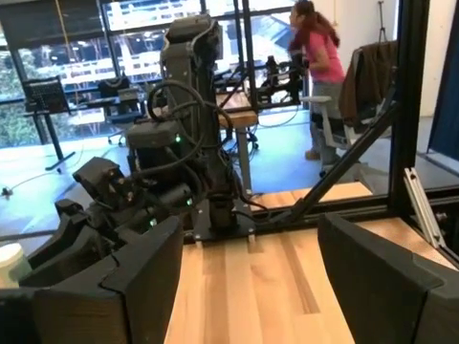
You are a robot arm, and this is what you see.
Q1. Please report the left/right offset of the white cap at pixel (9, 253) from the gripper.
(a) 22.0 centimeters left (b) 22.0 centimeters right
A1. (a) 22.0 centimeters left

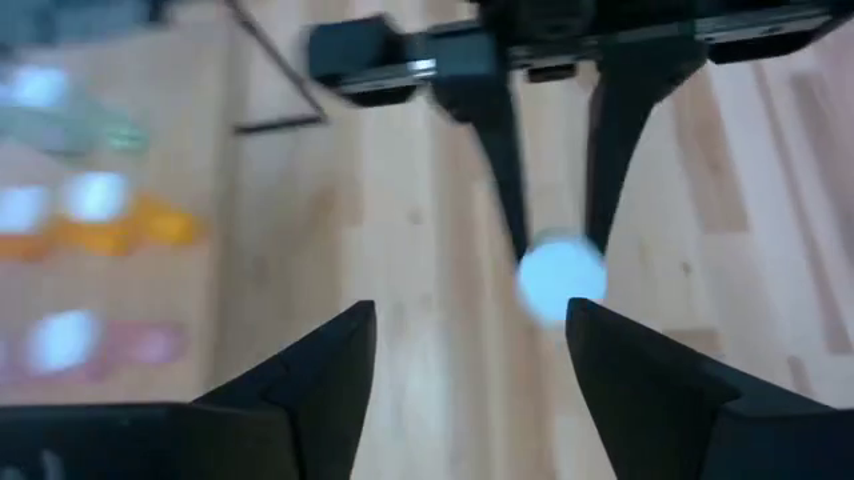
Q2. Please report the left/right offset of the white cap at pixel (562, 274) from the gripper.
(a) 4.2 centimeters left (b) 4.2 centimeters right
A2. (b) 4.2 centimeters right

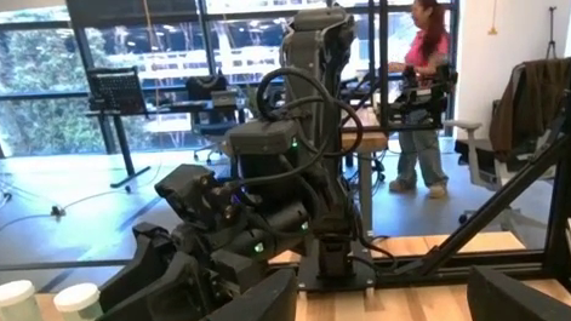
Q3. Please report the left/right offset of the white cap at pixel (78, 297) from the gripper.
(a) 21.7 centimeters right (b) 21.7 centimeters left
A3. (b) 21.7 centimeters left

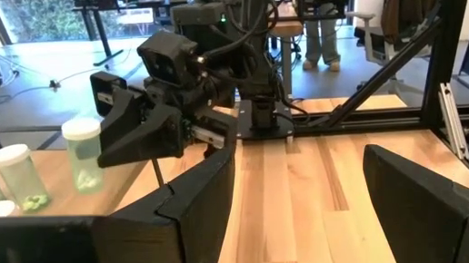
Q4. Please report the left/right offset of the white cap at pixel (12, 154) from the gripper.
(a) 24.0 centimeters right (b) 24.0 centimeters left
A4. (b) 24.0 centimeters left

